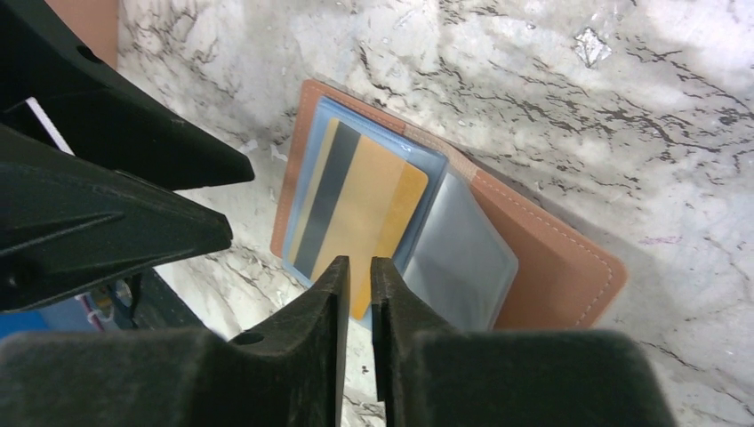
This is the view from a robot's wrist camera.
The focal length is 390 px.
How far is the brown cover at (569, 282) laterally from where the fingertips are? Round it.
8 centimeters to the right, roughly.

